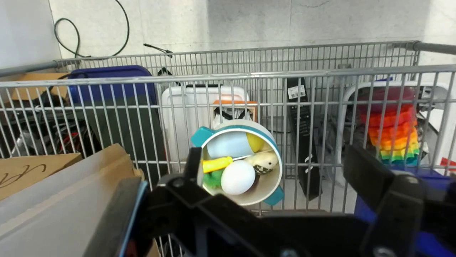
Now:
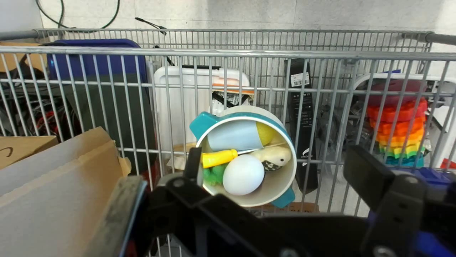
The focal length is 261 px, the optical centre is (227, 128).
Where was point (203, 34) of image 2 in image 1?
[206, 55]
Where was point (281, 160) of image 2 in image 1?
[269, 163]
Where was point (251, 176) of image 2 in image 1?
[244, 178]
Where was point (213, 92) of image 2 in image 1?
[216, 109]
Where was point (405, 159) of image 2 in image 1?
[401, 161]
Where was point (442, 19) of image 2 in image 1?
[429, 28]
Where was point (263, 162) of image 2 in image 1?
[255, 166]
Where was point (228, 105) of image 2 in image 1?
[227, 119]
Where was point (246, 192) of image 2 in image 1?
[240, 192]
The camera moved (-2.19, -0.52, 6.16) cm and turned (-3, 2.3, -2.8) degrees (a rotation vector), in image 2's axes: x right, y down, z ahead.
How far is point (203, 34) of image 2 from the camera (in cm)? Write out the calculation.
Same point in image 1: (206, 55)
Lens distortion: small
Without the rotation = (206, 55) rotated by (3, -2.3, 2.8) degrees = (199, 39)
Parallax in y = 39 − 34 = 5 px, too small to triangulate
Depth ≈ 97.2 cm
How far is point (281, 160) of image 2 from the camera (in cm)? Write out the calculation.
Same point in image 1: (269, 163)
Lens distortion: small
Without the rotation = (269, 163) rotated by (3, -2.3, 2.8) degrees = (257, 151)
Parallax in x = 257 − 281 = -24 px
Pixels from centre = 257 − 227 = 30 px
Depth = (focal length × move right − pixels from centre × move ahead) ÷ parallax = (261 × (-2.19) − 30 × 6.16) ÷ (-24) = (-571.59 − 184.8) ÷ (-24) = -756.39 ÷ (-24) = 31.5 cm
